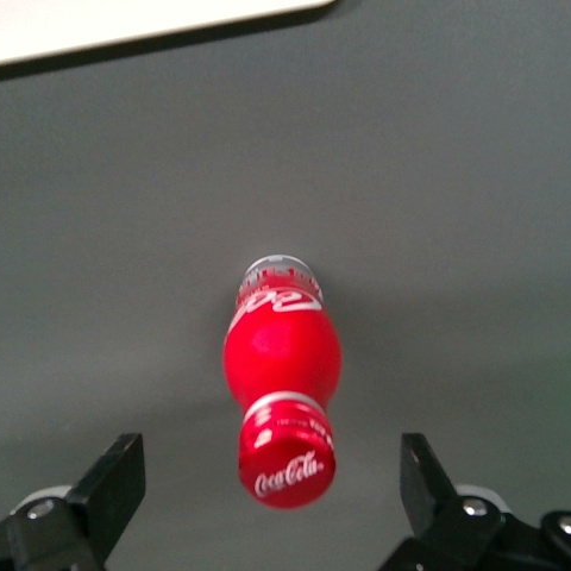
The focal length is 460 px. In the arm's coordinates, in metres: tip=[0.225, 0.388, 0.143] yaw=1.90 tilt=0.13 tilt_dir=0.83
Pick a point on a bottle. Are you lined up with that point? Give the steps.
Bottle: pixel (282, 376)
Going straight down, the gripper lands at: (266, 443)
Offset right in the picture ≈ 0.007 m
Offset up in the picture ≈ 0.014 m
Picture right, in the arm's axes = (cos(yaw), sin(yaw)) = (cos(1.90), sin(1.90)) = (-0.323, 0.946)
Picture up, in the arm's axes = (-sin(yaw), cos(yaw)) = (-0.946, -0.323)
Move = offset right × picture right + offset up × picture up = 0.007 × (-0.323, 0.946) + 0.014 × (-0.946, -0.323) = (-0.016, 0.002) m
Target = tip + move = (0.225, 0.388) + (-0.016, 0.002) = (0.209, 0.390) m
Length of the move = √((-0.016)² + 0.002²) = 0.016 m
Lined up (within 0.02 m)? 0.016 < 0.02, so yes
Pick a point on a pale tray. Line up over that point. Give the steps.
Pale tray: pixel (88, 30)
Going straight down, the gripper lands at: (266, 443)
Offset right in the picture ≈ -0.094 m
Offset up in the picture ≈ 0.171 m
Picture right, in the arm's axes = (cos(yaw), sin(yaw)) = (cos(1.90), sin(1.90)) = (-0.323, 0.946)
Picture up, in the arm's axes = (-sin(yaw), cos(yaw)) = (-0.946, -0.323)
Move = offset right × picture right + offset up × picture up = -0.094 × (-0.323, 0.946) + 0.171 × (-0.946, -0.323) = (-0.131, -0.144) m
Target = tip + move = (0.225, 0.388) + (-0.131, -0.144) = (0.094, 0.244) m
Length of the move = √((-0.131)² + (-0.144)²) = 0.195 m
Lined up before moving (within 0.02 m)? 0.195 ≥ 0.02, so no
